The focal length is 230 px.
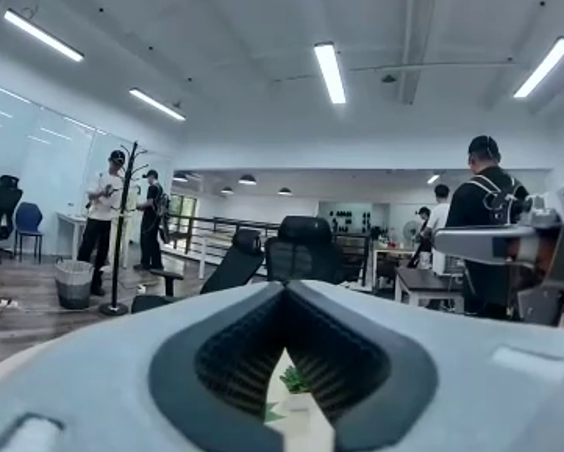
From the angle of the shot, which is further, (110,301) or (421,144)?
(421,144)

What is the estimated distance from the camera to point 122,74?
11.079 feet

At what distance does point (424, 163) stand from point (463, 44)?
78.75 inches

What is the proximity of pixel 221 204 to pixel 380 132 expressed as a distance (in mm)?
3946

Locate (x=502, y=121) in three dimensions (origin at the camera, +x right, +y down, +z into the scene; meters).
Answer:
(3.938, -1.609, 2.966)

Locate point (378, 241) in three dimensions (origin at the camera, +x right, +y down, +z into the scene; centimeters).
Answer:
(188.4, 35.4, 451.3)

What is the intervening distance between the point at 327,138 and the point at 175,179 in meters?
3.856

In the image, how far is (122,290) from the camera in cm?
276.4

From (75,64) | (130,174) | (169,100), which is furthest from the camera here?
(169,100)

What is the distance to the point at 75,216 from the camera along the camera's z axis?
118.71 inches

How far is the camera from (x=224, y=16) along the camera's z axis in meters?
2.286

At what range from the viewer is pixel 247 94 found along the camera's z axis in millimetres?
4284

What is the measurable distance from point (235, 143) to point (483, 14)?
4.750 m

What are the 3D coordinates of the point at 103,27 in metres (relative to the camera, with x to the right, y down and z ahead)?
(-2.709, -2.735, 2.172)

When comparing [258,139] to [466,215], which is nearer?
[466,215]

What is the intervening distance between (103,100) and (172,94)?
4.615 ft

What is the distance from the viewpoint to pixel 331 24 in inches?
88.98

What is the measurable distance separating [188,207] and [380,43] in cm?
514.9

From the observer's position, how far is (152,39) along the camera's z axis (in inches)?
107.25

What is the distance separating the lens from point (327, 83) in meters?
2.439

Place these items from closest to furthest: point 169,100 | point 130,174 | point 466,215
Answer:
1. point 466,215
2. point 130,174
3. point 169,100

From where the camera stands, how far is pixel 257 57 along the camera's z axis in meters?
3.108

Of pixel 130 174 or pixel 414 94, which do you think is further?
pixel 414 94
